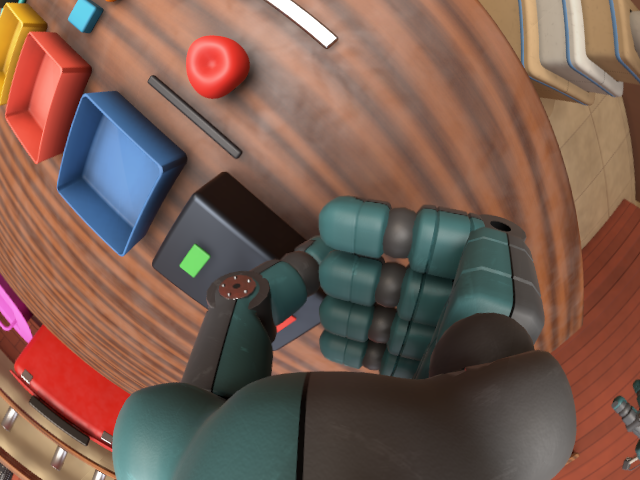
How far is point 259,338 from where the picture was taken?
0.097 m

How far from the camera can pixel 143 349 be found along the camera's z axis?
15.70 inches

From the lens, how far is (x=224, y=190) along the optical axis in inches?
7.98

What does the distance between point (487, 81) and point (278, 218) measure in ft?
0.822

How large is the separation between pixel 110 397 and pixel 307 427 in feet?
4.047

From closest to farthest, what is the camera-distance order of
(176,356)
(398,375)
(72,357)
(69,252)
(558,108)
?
(398,375)
(69,252)
(176,356)
(72,357)
(558,108)

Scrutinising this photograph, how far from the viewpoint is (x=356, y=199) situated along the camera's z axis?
0.365 feet

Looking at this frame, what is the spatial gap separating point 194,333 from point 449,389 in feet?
1.340

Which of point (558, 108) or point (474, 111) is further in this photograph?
point (558, 108)

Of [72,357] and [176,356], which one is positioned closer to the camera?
[176,356]

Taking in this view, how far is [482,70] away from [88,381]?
4.560ft

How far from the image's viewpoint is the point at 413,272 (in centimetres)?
10.9

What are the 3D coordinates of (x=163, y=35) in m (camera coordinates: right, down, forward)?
(-0.151, -0.197, 0.159)

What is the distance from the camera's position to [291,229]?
9.90 inches

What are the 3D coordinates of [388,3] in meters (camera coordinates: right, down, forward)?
(0.059, -0.205, 0.150)

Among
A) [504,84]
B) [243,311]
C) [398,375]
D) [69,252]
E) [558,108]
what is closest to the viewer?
[243,311]

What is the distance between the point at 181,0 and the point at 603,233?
2361 millimetres

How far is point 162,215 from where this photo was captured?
10.04 inches

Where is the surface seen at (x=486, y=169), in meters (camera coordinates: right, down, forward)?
(0.174, -0.073, 0.222)

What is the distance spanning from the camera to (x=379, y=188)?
238 millimetres

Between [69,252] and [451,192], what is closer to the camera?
[451,192]

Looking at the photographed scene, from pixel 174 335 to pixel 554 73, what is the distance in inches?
41.19

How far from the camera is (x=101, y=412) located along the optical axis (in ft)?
1.914
